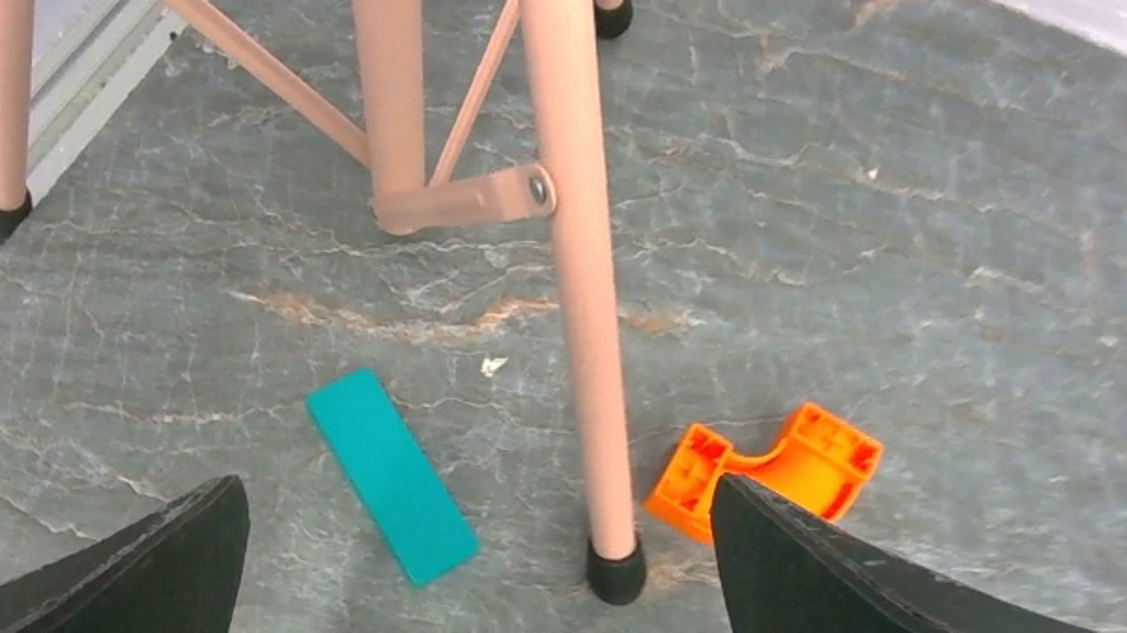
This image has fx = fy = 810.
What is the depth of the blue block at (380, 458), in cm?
27.5
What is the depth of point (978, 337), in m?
0.34
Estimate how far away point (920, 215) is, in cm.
36.2
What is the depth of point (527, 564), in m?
0.28
